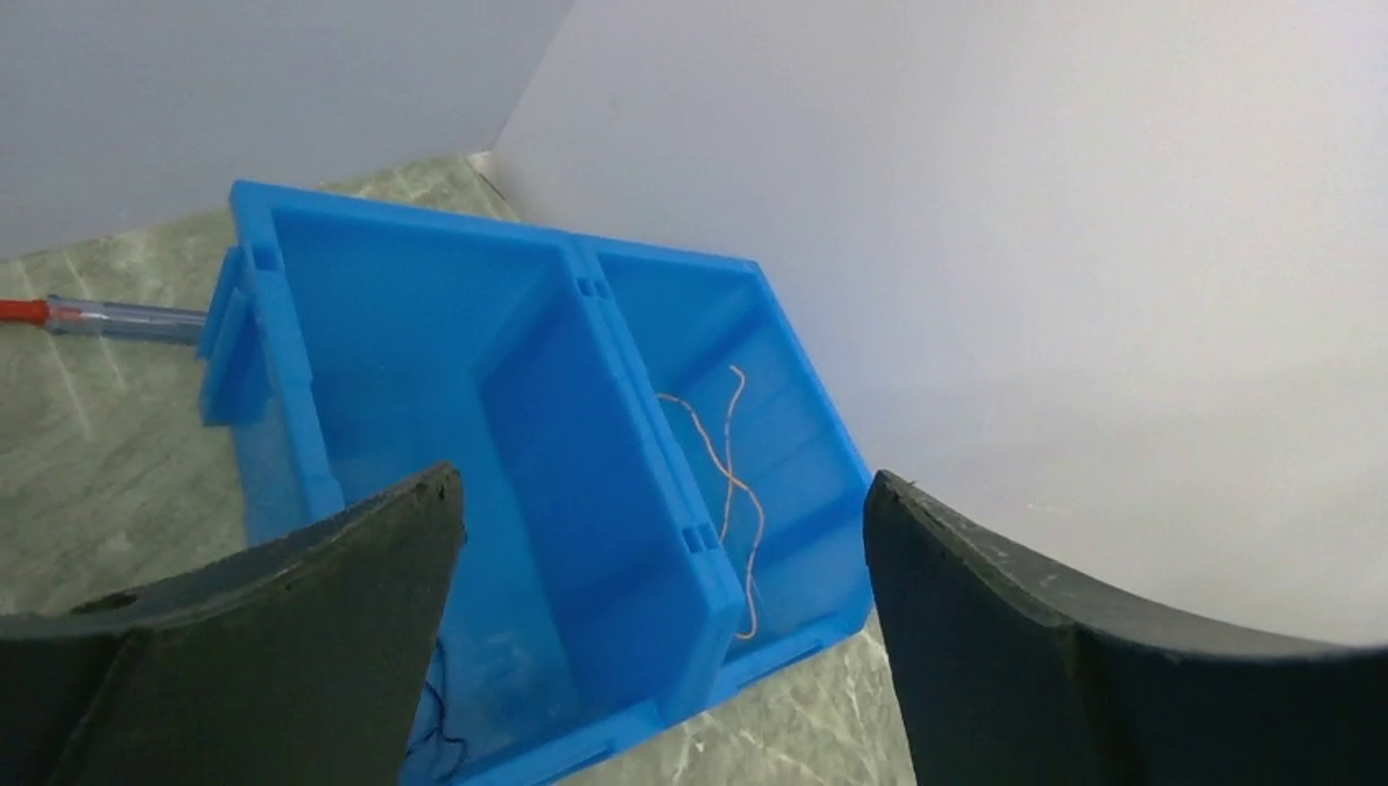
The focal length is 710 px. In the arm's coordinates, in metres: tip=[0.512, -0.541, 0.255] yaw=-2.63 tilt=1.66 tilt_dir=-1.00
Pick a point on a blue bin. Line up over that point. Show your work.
Blue bin: at (426, 336)
Spot straight below the gripper: (347, 765)
Error right in the picture ~ -0.039 m, ignoring height (the point only appears right of the landing spot because of the viewpoint)
Error up in the picture ~ 0.187 m
Picture right, in the arm's axes = (cos(yaw), sin(yaw)) = (cos(-2.63), sin(-2.63)) = (-0.872, -0.490)
Picture up, in the arm's axes = (-sin(yaw), cos(yaw)) = (0.490, -0.872)
Move = error right * picture right + error up * picture up = -0.039 * (-0.872, -0.490) + 0.187 * (0.490, -0.872) = (0.126, -0.144) m
Goal = tip + move = (0.512, -0.541) + (0.126, -0.144) = (0.638, -0.685) m
Distance to move = sqrt(0.126**2 + (-0.144)**2) = 0.191 m
Lined up before moving (within 0.02 m)? 0.191 >= 0.02, so no
